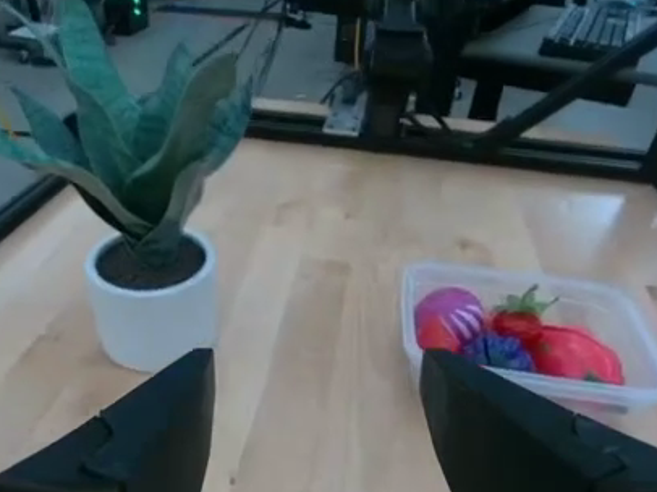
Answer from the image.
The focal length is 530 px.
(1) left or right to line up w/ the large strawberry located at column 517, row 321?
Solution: right
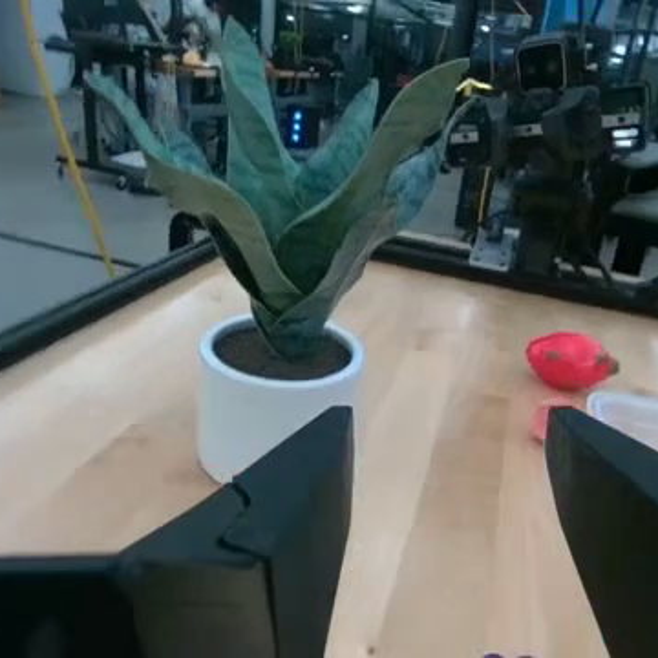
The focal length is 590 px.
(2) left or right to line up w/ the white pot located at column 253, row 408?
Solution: left
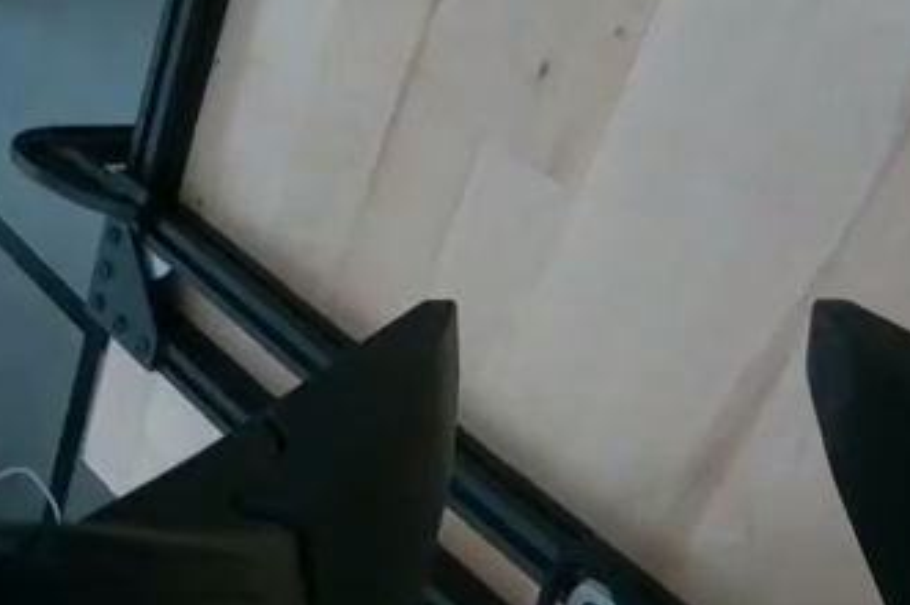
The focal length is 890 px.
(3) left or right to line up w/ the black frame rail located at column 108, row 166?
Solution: left
